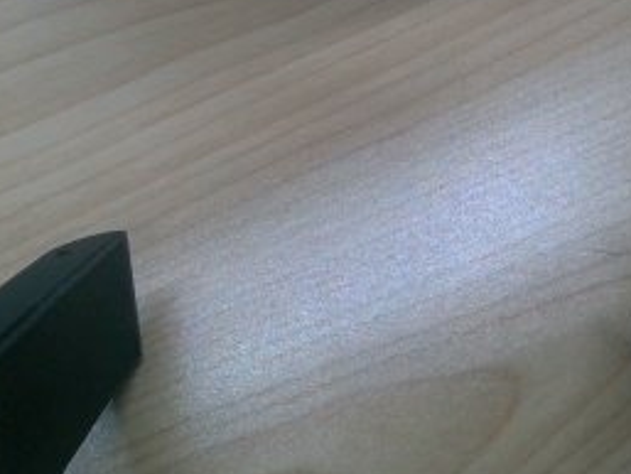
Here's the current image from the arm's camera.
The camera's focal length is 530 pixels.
Q: Give the range difference of the spot at pixel x=293, y=15 relative to the spot at pixel x=33, y=315. Answer in a sentence.
A: The depth gap between the spot at pixel x=33, y=315 and the farther spot at pixel x=293, y=15 is 93 mm.
Q: the depth at the spot at pixel x=460, y=47? Answer in a sentence.
A: The distance from the camera to the spot at pixel x=460, y=47 is 155 mm.
Q: Quick one: depth of the spot at pixel x=173, y=212? Answer in a sentence.
A: The camera's distance to the spot at pixel x=173, y=212 comes out to 137 mm.
Q: From this vantage point, how far off is the spot at pixel x=315, y=77? Answer in a sentence.
A: The estimated depth of the spot at pixel x=315, y=77 from the camera is 153 mm.
